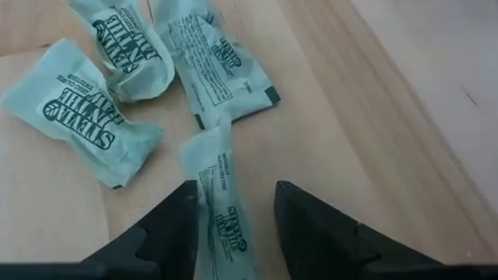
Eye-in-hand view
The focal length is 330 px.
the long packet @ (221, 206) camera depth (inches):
4
